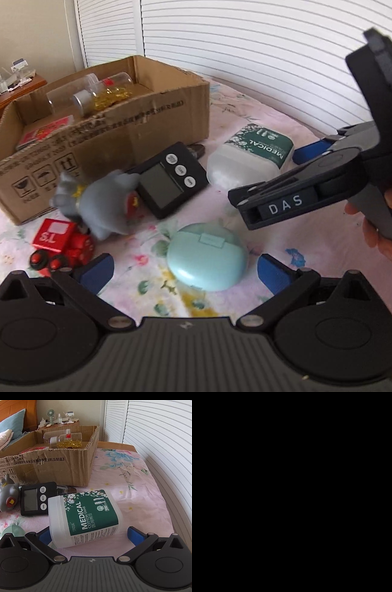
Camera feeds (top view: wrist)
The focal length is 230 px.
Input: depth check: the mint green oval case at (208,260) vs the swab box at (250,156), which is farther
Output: I think the swab box.
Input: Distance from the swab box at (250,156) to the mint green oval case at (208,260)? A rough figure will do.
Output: approx 10 centimetres
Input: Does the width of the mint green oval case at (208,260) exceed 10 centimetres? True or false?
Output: false
